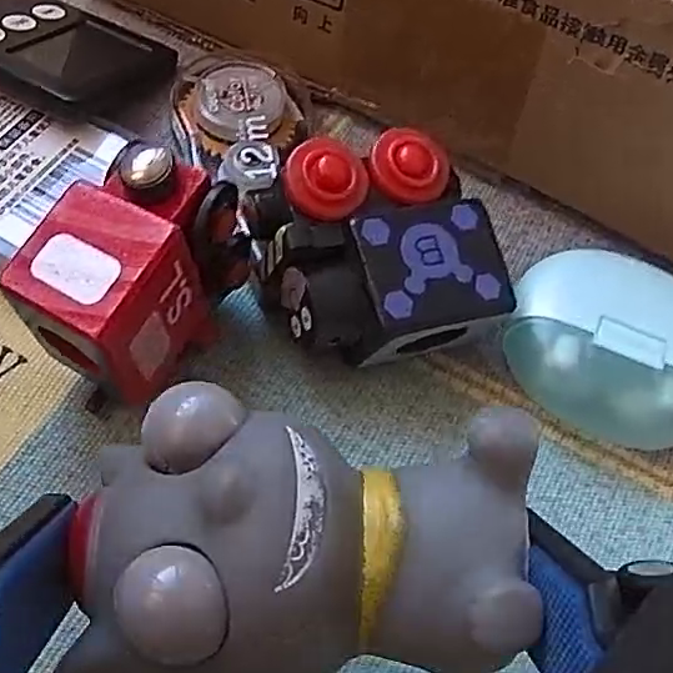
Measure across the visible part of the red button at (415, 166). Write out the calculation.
Real span: about 1.9 cm
Edge pixels: (370, 166), (450, 166)
Apparent span = 450 - 370 = 80 px
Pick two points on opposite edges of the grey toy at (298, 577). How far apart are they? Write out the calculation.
Real span: about 6.3 cm
Edge pixels: (70, 559), (540, 598)
Apparent span = sqrt((540 - 70)^2 + (598 - 559)^2) = 472 px
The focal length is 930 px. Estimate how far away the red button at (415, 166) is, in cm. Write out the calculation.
Depth = focal length * real span / apparent span = 930 * 1.9 / 80 = 22.1 cm
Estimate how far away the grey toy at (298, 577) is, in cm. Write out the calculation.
Depth = focal length * real span / apparent span = 930 * 6.3 / 472 = 12.4 cm
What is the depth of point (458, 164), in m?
0.265
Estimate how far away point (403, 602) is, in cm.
11.7
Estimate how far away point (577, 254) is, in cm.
22.7
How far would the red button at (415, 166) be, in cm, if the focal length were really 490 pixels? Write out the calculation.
Depth = focal length * real span / apparent span = 490 * 1.9 / 80 = 11.6 cm
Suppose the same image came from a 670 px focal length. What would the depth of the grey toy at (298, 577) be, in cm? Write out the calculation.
Depth = focal length * real span / apparent span = 670 * 6.3 / 472 = 8.9 cm
